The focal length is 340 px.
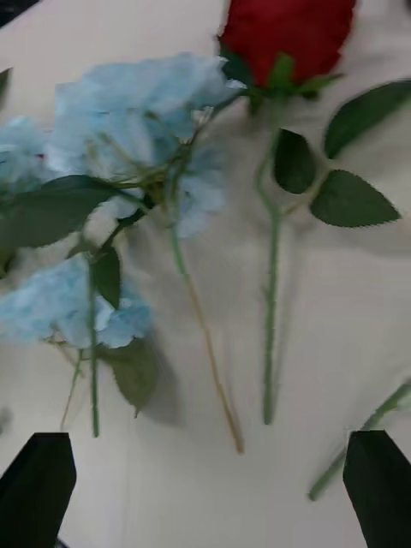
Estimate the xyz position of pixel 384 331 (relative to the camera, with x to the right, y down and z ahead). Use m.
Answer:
(0.120, 0.037, 0.219)

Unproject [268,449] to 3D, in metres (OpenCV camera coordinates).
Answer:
(0.055, 0.142, 0.272)

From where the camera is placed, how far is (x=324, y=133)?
231 millimetres

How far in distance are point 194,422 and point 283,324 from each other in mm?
134

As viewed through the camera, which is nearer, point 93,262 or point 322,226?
point 322,226

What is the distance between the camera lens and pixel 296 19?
185 millimetres

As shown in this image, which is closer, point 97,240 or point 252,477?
point 252,477

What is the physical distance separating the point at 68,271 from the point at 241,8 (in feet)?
0.82

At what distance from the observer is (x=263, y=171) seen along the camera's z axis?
257 mm

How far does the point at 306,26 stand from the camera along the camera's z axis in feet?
0.61

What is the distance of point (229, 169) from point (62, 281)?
18.1cm

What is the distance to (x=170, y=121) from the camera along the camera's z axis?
24.8cm

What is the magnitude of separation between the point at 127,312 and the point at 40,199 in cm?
13.4

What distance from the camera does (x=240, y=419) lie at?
0.29 metres

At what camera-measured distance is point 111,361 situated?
0.37m

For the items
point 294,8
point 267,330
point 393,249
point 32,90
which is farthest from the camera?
point 32,90

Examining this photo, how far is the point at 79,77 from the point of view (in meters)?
0.38

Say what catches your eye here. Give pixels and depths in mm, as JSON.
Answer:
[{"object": "hydrangea", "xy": [138, 110], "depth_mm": 242}]
